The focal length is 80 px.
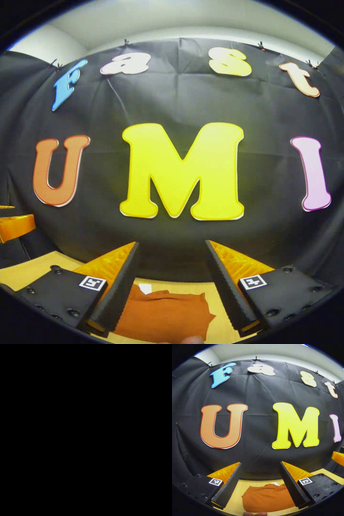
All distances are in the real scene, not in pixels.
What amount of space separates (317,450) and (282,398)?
0.45 m

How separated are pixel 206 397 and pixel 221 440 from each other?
387 millimetres

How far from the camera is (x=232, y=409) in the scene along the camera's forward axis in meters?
0.41

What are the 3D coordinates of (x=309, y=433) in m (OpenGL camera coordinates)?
(0.311, -0.021, -0.390)

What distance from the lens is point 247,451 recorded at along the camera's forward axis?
38.5 cm

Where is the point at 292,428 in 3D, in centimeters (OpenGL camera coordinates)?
(19.2, 0.9, -39.5)

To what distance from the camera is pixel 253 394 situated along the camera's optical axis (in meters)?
0.42

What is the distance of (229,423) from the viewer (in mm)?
399

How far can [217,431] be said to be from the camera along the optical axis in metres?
0.39

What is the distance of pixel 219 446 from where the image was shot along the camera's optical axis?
38.1 centimetres

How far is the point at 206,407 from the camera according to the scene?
0.41 metres

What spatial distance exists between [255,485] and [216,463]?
1.002 ft

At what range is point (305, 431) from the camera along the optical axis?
39.1cm

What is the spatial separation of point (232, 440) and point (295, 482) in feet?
1.22

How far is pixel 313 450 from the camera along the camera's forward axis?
1.255 feet

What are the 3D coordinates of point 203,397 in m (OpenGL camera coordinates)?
(-0.417, 0.278, -0.417)

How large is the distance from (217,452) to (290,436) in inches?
16.59

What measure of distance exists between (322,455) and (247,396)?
68.3cm
